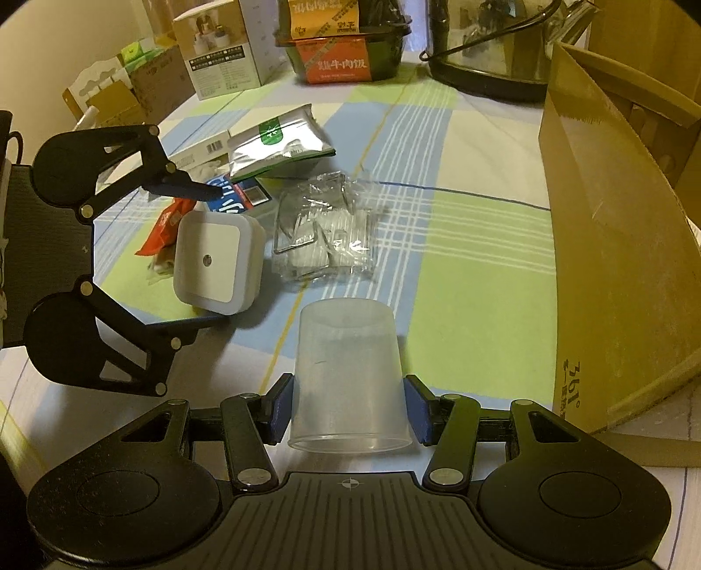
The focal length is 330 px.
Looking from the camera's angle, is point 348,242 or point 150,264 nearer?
point 348,242

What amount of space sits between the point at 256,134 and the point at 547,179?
268mm

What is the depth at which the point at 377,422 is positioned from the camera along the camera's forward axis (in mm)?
117

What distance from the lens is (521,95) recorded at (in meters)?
0.34

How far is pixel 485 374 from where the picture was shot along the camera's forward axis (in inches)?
6.94

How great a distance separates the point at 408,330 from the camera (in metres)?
0.20

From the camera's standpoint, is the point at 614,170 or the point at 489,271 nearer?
the point at 614,170

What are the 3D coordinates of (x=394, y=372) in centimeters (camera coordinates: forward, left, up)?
(13.5, -1.9, -2.9)

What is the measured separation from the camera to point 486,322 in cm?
19.5

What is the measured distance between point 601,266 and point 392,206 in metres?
0.17

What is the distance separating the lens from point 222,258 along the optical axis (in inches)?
7.67

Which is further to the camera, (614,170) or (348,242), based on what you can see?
(348,242)

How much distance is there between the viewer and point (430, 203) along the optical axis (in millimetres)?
258

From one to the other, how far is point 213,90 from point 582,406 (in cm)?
66.7

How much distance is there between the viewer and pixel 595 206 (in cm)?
13.6

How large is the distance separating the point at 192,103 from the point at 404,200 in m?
0.51

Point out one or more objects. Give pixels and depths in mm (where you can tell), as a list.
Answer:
- cardboard box (614, 263): 110 mm
- red wrapper (162, 228): 235 mm
- white square night light (215, 263): 196 mm
- blue carton (232, 193): 248 mm
- clear plastic packet (324, 228)
- orange food box (338, 44): 354 mm

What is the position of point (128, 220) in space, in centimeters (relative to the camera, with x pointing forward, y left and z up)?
(31.3, 26.2, 9.7)
